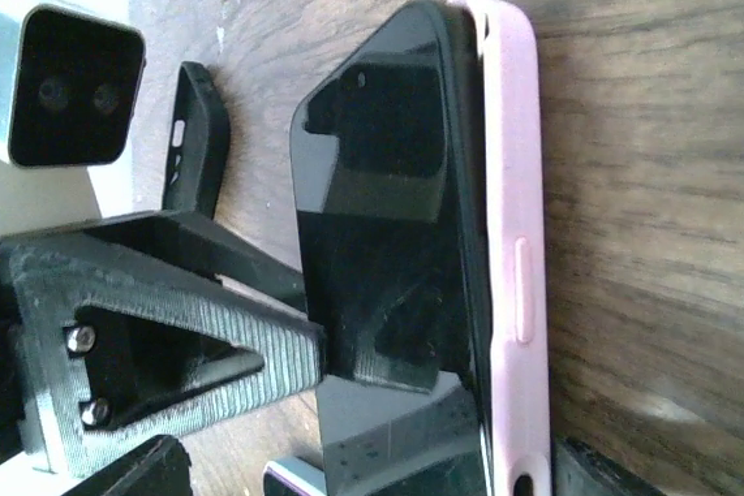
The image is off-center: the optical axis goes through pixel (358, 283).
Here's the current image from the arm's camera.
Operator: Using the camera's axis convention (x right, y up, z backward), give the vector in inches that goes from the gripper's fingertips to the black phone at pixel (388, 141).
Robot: (0.2, 2.5, -0.4)
